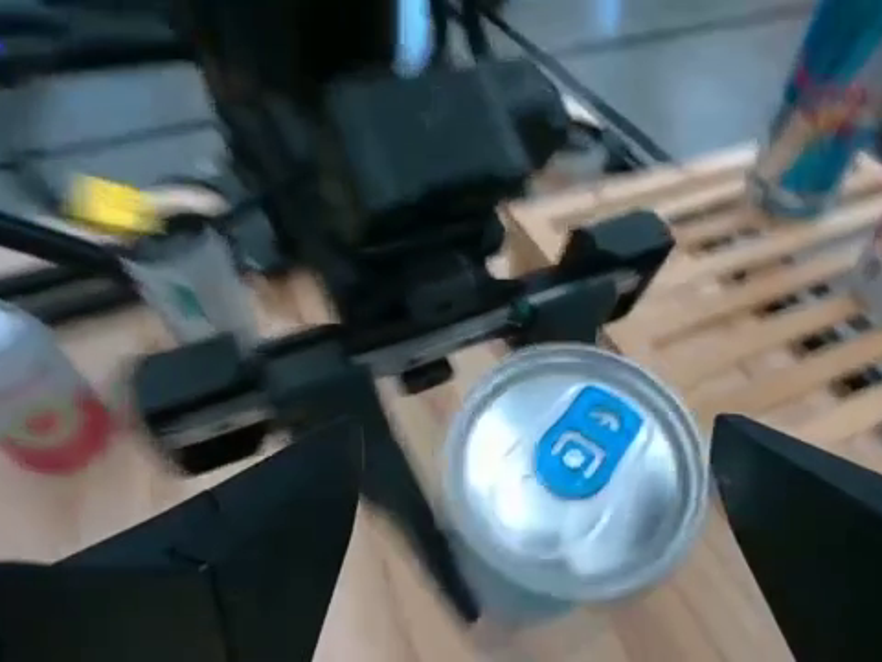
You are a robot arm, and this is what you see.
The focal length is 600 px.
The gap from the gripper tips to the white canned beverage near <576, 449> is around 6 millimetres.
